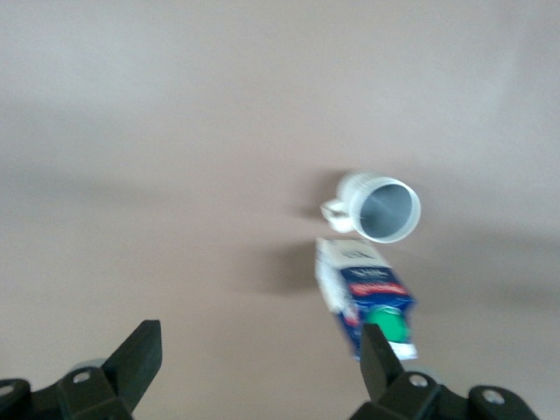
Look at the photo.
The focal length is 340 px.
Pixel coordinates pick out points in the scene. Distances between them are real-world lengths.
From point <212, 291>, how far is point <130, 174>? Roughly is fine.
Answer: ~22 centimetres
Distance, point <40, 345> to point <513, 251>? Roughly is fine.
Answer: ~81 centimetres
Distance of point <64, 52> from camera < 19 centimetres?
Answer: no
